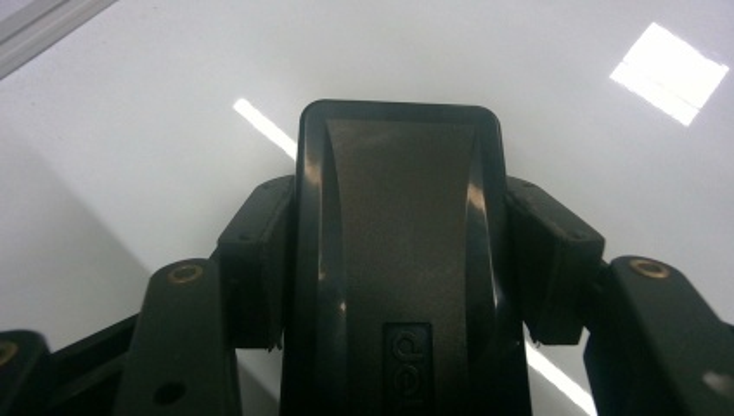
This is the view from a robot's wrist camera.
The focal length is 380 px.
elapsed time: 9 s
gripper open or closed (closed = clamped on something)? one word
Closed
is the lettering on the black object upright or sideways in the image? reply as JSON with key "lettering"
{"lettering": "sideways"}
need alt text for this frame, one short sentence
A black two-finger gripper holds a black rounded-corner object in front of a glossy white surface.
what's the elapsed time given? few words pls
9 s elapsed
How much distance lies between the eraser at <399, 252> and the spot at <196, 243>, point to point? Answer in a sentence.
distance from the eraser at <399, 252> to the spot at <196, 243> is roughly 7.6 centimetres
